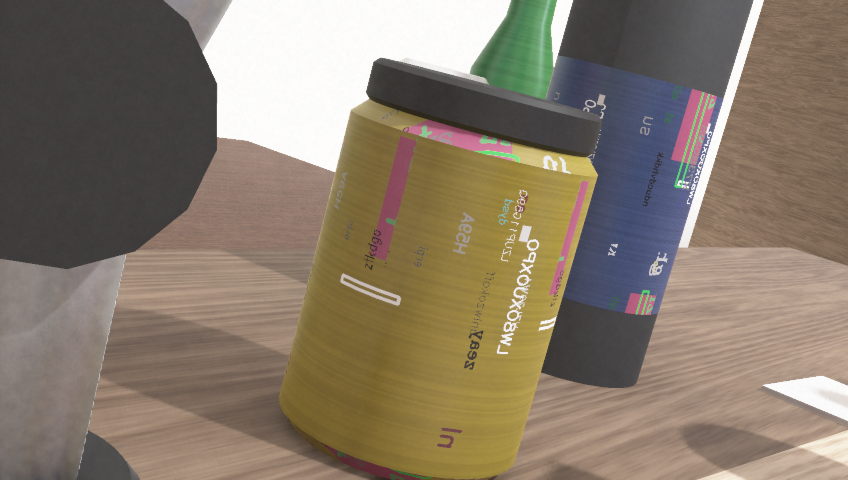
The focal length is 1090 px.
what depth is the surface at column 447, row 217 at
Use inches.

13.5 in.

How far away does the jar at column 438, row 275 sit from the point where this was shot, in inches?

13.6 in.

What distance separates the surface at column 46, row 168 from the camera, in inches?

7.4 in.

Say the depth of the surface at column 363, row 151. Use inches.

14.1 in.

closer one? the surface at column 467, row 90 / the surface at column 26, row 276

The surface at column 26, row 276.

